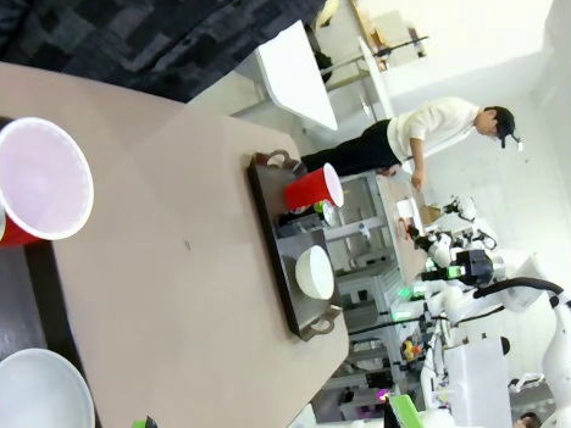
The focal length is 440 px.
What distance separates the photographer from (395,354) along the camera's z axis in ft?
7.792

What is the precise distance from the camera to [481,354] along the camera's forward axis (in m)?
2.435

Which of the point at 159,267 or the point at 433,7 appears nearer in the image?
the point at 159,267

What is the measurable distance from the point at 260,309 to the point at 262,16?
0.486 meters

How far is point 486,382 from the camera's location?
89.65 inches

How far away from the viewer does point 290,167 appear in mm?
1059

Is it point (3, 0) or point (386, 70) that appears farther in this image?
point (386, 70)

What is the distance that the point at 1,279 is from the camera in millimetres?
344

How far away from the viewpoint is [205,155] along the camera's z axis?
2.454 ft

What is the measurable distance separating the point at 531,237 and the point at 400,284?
2.366 metres

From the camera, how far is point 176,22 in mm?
554

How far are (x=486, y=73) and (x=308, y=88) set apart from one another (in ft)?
10.755

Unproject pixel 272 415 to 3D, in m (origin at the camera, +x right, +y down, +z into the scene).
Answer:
(-0.018, 0.344, 0.706)

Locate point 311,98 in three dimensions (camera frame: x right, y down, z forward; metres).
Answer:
(0.095, -0.408, 1.526)

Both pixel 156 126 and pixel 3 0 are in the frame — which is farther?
pixel 156 126

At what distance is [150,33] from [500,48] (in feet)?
13.790

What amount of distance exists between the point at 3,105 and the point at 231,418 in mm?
520

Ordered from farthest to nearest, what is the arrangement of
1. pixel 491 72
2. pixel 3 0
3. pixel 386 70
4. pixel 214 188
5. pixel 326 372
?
pixel 386 70
pixel 491 72
pixel 326 372
pixel 214 188
pixel 3 0

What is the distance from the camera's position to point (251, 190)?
87.0cm

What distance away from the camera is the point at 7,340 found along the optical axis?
13.02 inches

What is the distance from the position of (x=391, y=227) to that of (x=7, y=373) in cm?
221.0

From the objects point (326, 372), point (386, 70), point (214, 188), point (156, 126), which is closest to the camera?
point (156, 126)

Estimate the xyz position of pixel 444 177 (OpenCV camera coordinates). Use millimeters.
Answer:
(1766, -422, 4702)
